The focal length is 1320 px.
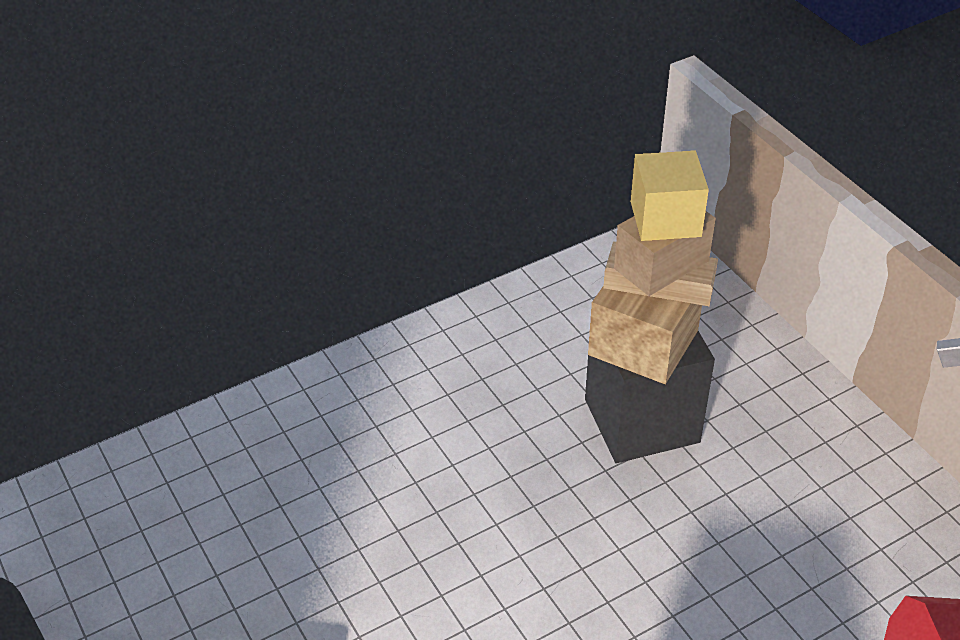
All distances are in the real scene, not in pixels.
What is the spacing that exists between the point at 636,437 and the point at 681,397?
0.038 m

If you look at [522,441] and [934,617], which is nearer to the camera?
[934,617]

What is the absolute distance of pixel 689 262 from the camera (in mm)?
721

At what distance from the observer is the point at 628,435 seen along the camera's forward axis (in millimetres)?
789

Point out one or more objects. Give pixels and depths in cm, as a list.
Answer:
- block (669, 195): 67.8 cm

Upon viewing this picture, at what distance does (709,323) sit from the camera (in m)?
0.889

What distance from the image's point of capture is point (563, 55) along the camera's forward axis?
2620 millimetres

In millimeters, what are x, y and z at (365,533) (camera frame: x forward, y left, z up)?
(770, 67, -125)

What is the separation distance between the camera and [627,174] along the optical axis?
2355 millimetres

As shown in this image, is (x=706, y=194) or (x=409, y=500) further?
(x=409, y=500)

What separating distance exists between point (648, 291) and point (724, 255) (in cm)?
23.1

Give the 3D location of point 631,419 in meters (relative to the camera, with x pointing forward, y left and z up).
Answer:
(0.779, -0.089, -0.059)

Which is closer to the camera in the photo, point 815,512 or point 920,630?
point 920,630

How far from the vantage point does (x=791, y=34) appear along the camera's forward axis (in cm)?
266.6

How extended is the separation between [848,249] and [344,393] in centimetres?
32.7

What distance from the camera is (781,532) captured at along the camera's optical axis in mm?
768

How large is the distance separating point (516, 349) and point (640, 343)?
151 mm

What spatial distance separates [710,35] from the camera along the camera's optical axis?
2666 millimetres
